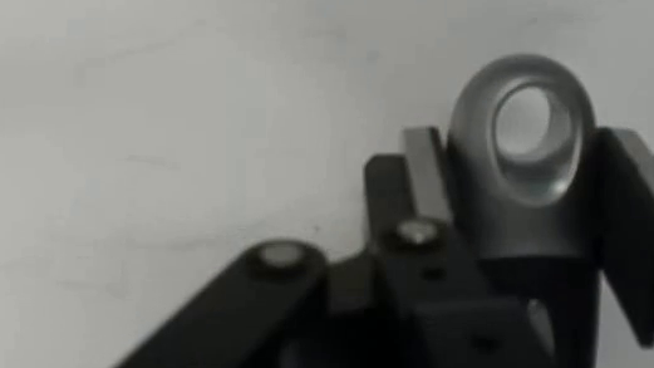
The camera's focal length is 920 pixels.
pixel 520,68 or pixel 124,295 nearer to camera
Answer in a sentence. That would be pixel 520,68.
Ranking pixel 619,332 and pixel 509,284 by distance from the camera, which comes out farther? Answer in a sentence. I think pixel 619,332.
How far away from the viewer does pixel 550,167 sit? Tell me briefly. Approximately 0.162 m.
Checking: how far is pixel 333,221 from my camera right now? Answer in a sentence. I'd say 0.194 m.
Depth estimate for pixel 387,215, please. Answer in a sentence. It's about 0.144 m away.
Pixel 124,295 is how far from pixel 387,215? Tell me briefly. Around 0.075 m.
